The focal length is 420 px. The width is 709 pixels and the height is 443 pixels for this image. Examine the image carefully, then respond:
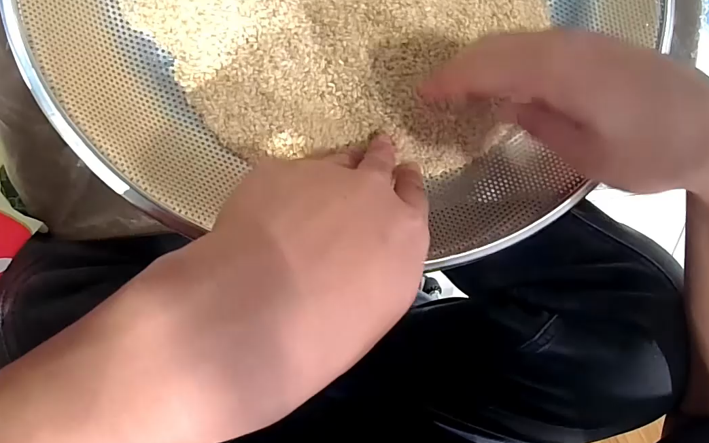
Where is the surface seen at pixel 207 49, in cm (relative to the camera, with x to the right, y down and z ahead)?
(-8.5, -10.5, 22.5)

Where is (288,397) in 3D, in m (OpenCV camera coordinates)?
(-0.018, 0.051, 0.113)

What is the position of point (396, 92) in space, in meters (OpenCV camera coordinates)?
(0.028, -0.082, 0.258)

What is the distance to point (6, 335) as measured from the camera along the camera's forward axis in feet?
0.492

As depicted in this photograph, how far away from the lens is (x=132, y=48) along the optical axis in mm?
213

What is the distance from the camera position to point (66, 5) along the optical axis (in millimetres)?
164

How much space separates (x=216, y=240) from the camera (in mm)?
124

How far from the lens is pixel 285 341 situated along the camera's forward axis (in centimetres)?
11.2

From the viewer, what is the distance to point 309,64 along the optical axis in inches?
10.01

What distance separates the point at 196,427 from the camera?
105mm

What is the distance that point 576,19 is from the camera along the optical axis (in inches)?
9.69

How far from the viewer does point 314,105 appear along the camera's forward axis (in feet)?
0.853
